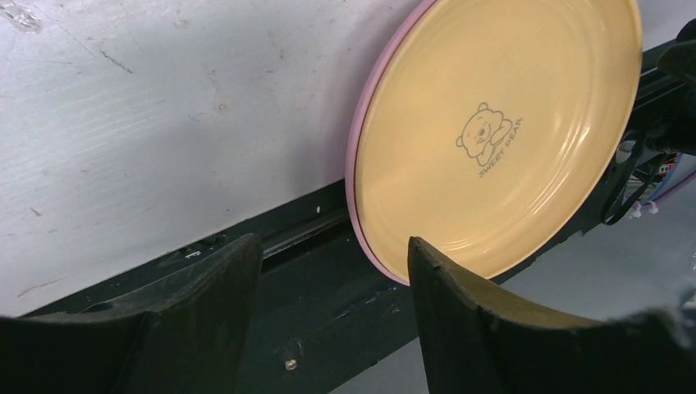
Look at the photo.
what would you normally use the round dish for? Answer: it's normally used for holding or serving food.
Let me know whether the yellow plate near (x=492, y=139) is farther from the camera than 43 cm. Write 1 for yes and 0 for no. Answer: 0
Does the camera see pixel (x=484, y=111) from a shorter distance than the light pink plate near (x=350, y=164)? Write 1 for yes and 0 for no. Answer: 0
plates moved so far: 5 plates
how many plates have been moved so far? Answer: 5 plates have been moved so far.
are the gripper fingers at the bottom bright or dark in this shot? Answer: dark, mostly in shadow
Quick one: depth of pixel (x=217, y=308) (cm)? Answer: 10
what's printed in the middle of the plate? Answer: a little cartoon bear with some lettering
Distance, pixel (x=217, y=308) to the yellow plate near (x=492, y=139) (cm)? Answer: 20
